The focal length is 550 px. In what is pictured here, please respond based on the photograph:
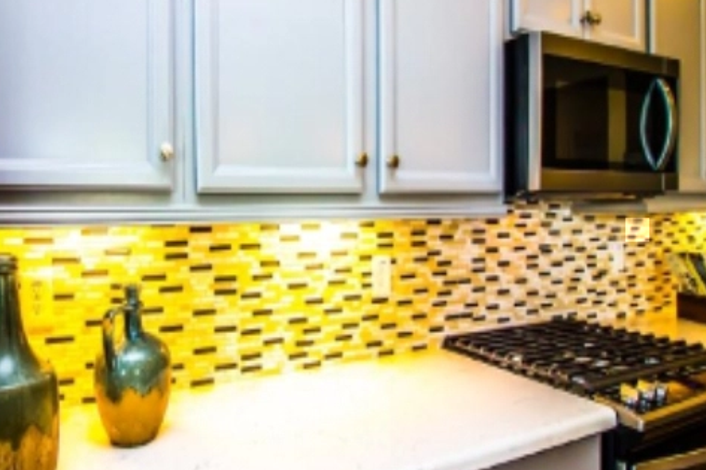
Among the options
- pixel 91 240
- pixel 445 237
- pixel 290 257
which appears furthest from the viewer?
pixel 445 237

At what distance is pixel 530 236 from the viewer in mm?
1947

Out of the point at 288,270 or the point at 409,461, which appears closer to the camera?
the point at 409,461

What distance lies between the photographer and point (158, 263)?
1311 millimetres

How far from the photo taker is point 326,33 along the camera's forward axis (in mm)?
1170

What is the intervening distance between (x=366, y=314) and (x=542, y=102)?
758mm

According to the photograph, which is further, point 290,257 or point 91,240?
point 290,257

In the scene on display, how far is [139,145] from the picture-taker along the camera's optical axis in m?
0.99

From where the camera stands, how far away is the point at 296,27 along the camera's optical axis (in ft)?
3.72

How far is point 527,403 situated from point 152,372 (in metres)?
0.83

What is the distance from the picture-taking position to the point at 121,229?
4.15 feet

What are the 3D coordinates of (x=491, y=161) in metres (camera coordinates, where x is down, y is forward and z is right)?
(-0.19, 1.43, 0.36)

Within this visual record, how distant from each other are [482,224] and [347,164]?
777 millimetres

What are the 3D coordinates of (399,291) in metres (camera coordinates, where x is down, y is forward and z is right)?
(0.17, 1.69, 0.14)

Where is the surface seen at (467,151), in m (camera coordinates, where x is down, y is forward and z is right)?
(-0.21, 1.39, 0.29)

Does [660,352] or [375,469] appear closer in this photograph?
[375,469]

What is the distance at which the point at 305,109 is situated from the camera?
45.2 inches

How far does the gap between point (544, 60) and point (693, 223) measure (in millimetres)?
1458

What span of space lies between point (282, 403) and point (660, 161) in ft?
4.21

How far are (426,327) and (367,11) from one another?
3.18 ft

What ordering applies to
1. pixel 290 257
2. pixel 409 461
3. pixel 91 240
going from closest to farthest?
pixel 409 461 → pixel 91 240 → pixel 290 257

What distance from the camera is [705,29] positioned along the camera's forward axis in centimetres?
190

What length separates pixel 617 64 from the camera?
156 centimetres
